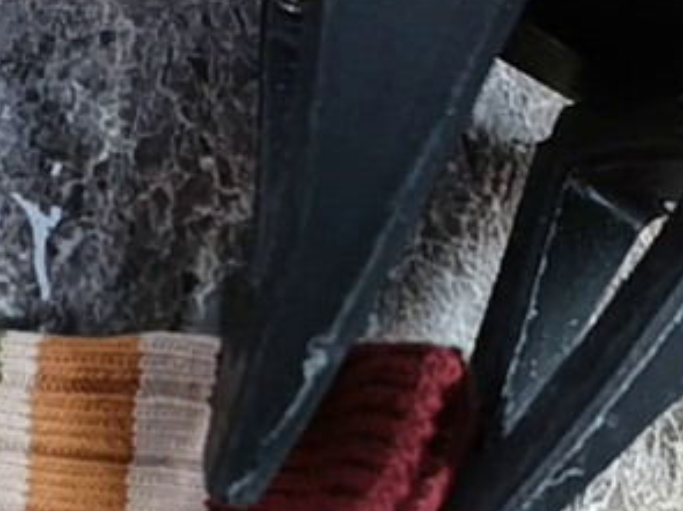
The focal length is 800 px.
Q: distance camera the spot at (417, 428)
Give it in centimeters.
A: 8.7 centimeters
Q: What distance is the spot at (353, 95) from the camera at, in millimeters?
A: 69 millimeters
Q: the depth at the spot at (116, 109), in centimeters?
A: 12.9 centimeters
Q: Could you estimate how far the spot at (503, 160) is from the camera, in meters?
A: 0.157 meters
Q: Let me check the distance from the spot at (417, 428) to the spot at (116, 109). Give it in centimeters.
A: 7.7 centimeters
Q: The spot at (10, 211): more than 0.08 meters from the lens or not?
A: yes
